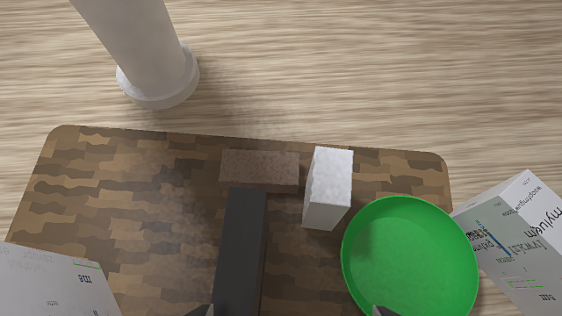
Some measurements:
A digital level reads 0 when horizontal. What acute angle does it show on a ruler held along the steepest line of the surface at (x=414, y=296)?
0°.
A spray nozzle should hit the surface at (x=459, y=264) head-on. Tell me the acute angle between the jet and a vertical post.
62°.
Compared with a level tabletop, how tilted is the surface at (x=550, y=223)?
0°.
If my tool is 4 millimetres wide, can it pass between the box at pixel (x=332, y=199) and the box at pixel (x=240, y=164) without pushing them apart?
Yep.
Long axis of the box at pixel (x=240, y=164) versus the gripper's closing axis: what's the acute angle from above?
2°.
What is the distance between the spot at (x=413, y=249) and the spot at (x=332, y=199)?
123 millimetres.
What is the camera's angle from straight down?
24°.
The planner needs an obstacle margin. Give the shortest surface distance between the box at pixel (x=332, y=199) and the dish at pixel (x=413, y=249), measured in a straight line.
9 millimetres.
